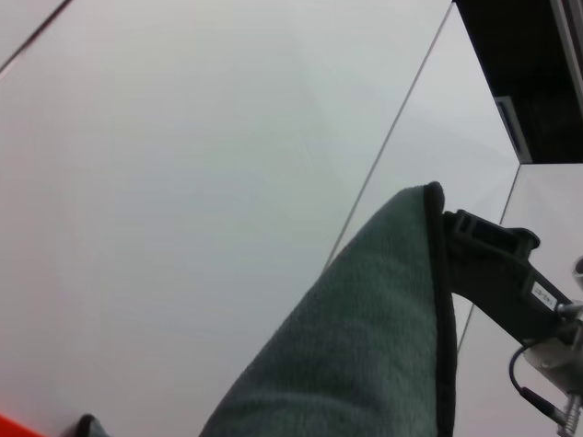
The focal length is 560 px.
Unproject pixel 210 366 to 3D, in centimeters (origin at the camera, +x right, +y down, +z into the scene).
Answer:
(-7.7, 14.1, 53.2)

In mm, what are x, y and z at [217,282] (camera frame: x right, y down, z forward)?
(-71, 62, 539)

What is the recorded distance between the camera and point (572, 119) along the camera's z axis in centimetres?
264.4

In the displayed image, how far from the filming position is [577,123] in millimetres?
2659

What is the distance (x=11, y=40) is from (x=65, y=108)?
59mm

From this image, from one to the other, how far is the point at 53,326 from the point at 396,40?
56.7 centimetres

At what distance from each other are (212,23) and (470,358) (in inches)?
25.45

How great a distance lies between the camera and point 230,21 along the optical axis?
1.819 ft

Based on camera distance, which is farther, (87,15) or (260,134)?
(260,134)

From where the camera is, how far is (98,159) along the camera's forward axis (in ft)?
1.496

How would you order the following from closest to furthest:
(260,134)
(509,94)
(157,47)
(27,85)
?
(27,85), (157,47), (260,134), (509,94)

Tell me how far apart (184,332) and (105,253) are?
107 millimetres

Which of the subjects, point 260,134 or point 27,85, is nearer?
point 27,85

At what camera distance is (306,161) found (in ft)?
2.065

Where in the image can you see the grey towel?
[367, 348]

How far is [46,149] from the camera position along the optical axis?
1.402 feet

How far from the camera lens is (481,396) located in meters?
0.848

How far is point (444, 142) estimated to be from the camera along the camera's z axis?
869 mm
